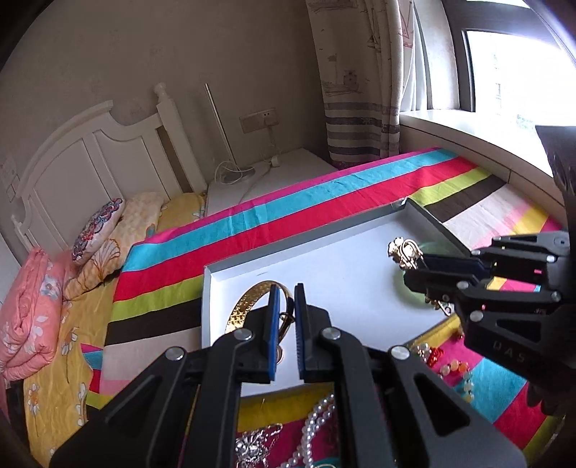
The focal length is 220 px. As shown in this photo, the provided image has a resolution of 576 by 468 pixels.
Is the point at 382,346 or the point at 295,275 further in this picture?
the point at 295,275

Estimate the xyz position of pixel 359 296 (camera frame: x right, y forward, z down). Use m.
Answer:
(0.076, 0.217, 0.062)

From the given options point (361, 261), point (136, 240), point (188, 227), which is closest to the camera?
point (361, 261)

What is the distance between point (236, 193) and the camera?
32.71 inches

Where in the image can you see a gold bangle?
(248, 302)

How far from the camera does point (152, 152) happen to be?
0.85m

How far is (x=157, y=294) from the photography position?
291 mm

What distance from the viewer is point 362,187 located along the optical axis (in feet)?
1.26

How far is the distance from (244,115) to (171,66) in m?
0.46

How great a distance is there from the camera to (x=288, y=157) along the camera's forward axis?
1015mm

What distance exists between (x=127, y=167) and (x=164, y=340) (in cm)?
99.1

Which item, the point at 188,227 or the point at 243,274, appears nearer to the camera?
the point at 243,274

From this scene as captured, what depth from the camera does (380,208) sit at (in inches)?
10.85

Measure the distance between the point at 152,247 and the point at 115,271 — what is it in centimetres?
45.8

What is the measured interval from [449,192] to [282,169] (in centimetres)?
70.1

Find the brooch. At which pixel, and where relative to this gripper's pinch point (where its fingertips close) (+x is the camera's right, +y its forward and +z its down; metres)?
[405,254], offset (0.088, 0.016, -0.022)

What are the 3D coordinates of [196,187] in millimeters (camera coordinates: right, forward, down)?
(-440, 1003, -244)

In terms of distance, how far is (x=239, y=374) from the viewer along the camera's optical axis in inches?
2.43

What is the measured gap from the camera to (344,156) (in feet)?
2.68
